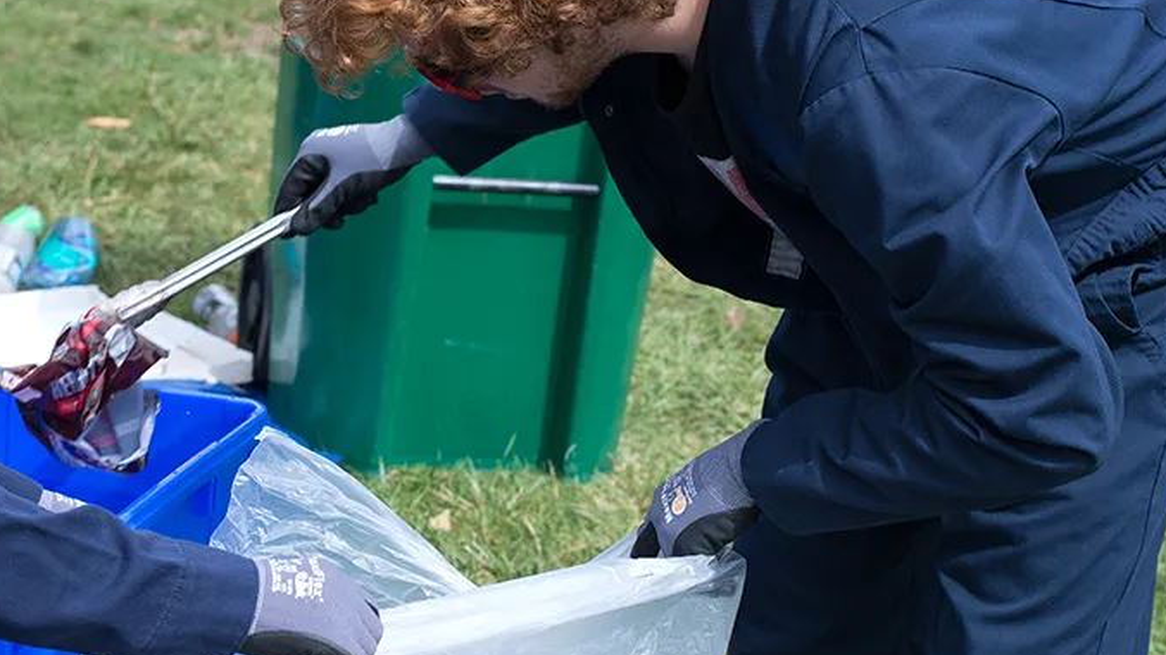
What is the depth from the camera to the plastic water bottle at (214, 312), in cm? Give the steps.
Edge pixels: (218, 282), (218, 337)
Actual size across the view ≈ 11.9 cm
Size in pixels = 337 - 282 = 55 px
Focal length ≈ 1750 px
Distance = focal length * actual size / size in pixels = 1750 * 11.9 / 55 = 378.6 cm
